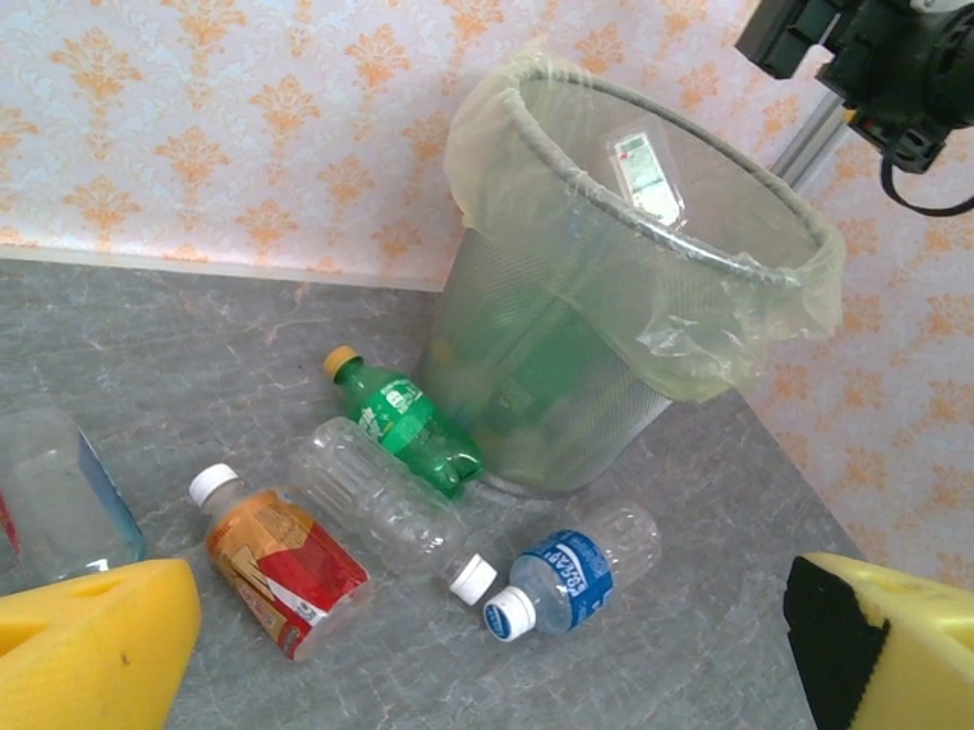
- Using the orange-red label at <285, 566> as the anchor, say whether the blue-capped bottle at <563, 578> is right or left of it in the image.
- right
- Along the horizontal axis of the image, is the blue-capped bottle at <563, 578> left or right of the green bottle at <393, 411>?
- right
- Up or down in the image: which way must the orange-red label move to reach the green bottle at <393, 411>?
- up
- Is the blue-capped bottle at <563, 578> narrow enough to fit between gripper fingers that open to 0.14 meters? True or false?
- true
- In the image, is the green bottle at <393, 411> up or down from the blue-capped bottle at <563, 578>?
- up
